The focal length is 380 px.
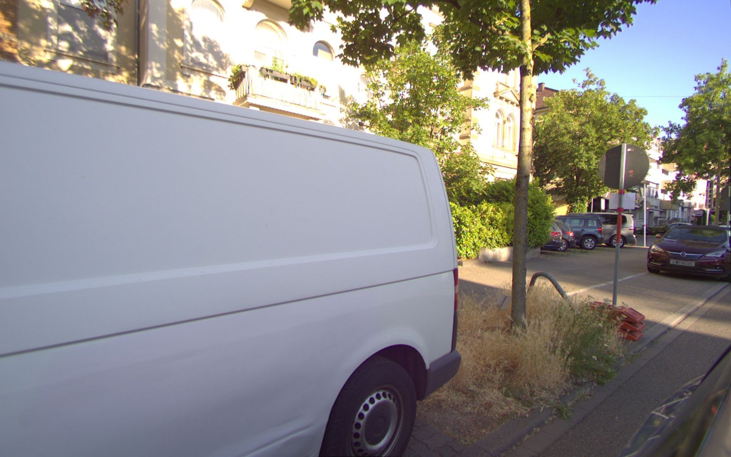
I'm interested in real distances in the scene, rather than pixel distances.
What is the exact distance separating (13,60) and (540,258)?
45.9ft

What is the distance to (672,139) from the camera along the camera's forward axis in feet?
52.9

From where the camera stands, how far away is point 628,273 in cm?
1020

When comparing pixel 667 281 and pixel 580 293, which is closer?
pixel 580 293

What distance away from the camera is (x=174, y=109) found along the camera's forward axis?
1.36 metres

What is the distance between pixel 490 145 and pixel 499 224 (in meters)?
11.7

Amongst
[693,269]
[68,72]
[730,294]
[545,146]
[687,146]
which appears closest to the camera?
[68,72]

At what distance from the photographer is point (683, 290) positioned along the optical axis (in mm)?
8185

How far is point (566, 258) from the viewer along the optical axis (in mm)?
13611

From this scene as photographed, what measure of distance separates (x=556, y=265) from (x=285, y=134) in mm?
11540

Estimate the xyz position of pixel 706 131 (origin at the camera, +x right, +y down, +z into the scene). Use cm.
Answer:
(1276, -330, 1394)

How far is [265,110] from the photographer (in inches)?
62.9

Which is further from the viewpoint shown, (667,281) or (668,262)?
(668,262)

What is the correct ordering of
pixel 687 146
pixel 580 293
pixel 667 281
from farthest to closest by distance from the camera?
pixel 687 146 → pixel 667 281 → pixel 580 293

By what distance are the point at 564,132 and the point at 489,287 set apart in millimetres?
20397

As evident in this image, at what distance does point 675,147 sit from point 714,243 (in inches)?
311

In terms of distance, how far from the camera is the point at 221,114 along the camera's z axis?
59.6 inches

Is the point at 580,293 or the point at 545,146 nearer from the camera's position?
the point at 580,293

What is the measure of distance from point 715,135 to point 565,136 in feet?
30.3

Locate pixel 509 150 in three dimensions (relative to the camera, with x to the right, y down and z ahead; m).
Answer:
(9.34, -4.45, 23.62)

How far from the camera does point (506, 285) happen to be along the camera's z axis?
8108 millimetres

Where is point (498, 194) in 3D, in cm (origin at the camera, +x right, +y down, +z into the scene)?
(517, -109, 1414)

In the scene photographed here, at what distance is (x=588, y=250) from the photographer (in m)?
17.3
